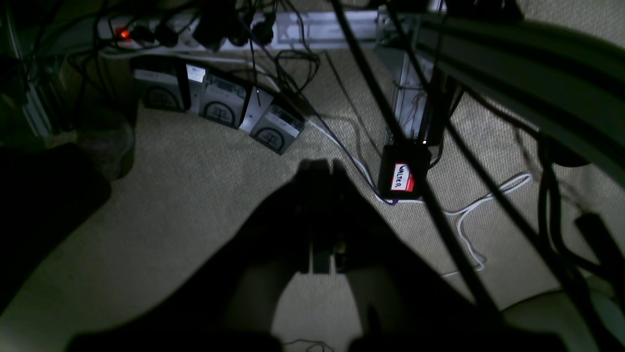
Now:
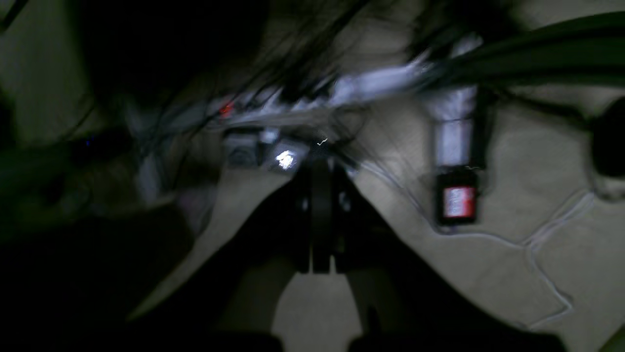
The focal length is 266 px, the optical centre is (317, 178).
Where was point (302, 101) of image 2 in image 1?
[235, 34]
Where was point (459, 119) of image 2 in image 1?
[420, 89]
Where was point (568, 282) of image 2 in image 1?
[485, 245]
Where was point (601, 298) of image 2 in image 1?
[508, 259]
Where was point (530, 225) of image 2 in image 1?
[467, 197]
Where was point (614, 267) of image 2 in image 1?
[528, 237]
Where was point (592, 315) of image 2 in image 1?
[497, 270]
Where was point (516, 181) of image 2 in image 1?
[465, 155]
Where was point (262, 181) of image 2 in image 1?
[193, 126]
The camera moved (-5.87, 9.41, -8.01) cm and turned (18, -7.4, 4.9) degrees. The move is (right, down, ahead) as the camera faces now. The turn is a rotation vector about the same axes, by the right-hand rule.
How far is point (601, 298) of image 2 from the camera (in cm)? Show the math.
Same point in image 1: (508, 259)
Lens distortion: too large to triangulate
Depth by eye ≈ 69.8 cm
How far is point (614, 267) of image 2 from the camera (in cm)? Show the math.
Same point in image 1: (528, 237)
Lens distortion: too large to triangulate
Depth by eye ≈ 66.9 cm
